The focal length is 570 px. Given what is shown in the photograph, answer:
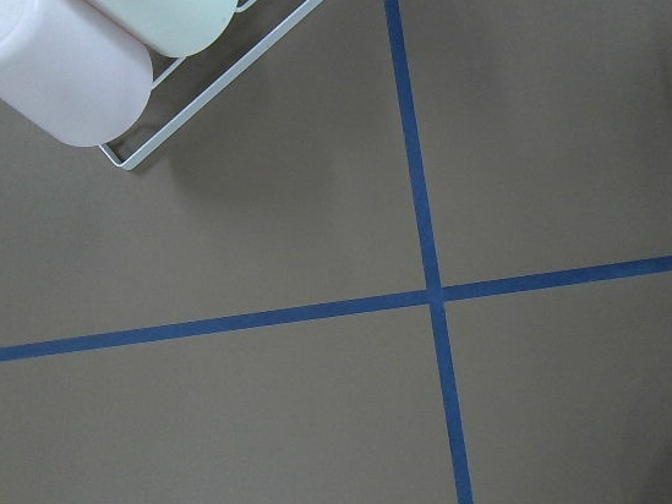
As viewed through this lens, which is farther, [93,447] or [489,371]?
[93,447]

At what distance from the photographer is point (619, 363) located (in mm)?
366

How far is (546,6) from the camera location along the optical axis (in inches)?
15.00

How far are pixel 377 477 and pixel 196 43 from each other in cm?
29.4

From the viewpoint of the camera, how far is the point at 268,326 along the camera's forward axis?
39.5 cm

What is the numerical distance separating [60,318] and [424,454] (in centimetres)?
27.3

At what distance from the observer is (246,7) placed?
0.404 metres

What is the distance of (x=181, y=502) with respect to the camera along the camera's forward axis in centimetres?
39.7

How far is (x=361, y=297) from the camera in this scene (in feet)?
1.273

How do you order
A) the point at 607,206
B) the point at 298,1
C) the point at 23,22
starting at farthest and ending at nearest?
1. the point at 298,1
2. the point at 607,206
3. the point at 23,22

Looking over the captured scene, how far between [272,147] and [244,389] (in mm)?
170

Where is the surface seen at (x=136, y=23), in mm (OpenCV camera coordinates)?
(-102, -117, 294)

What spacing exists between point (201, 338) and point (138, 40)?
0.645 ft

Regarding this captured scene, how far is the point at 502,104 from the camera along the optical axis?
382 mm

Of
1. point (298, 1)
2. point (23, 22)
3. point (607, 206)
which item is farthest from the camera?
point (298, 1)

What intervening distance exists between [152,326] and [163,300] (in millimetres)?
20

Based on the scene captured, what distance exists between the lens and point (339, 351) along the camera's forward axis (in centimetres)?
38.8

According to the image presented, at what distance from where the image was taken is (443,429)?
14.88 inches

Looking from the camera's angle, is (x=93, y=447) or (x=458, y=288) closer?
(x=458, y=288)

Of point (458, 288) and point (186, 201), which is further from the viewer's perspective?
point (186, 201)

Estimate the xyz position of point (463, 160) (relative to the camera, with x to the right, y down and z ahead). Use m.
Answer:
(0.086, -0.062, 0.384)

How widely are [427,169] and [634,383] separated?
19.4 centimetres

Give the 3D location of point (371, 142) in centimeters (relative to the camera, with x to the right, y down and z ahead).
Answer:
(2.4, -7.5, 39.1)
